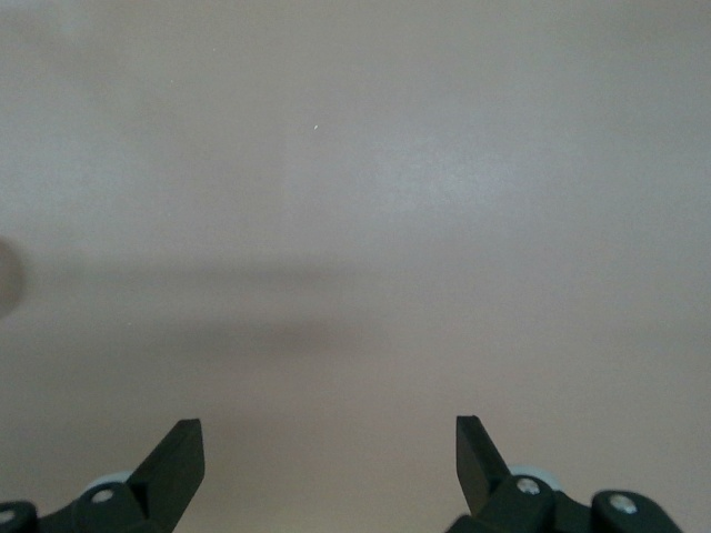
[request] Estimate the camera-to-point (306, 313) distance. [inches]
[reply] 23.5
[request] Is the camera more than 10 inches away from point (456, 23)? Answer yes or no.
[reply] yes
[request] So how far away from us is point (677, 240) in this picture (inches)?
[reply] 22.6
